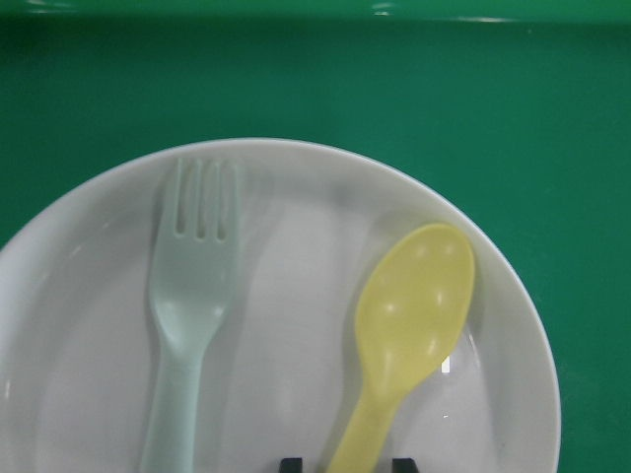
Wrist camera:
[INFO] viewer distance to pixel (300, 145): 0.13 m
[INFO] pixel (550, 405) distance from pixel (220, 360): 0.11 m
[INFO] pixel (220, 360) observed depth: 0.15 m
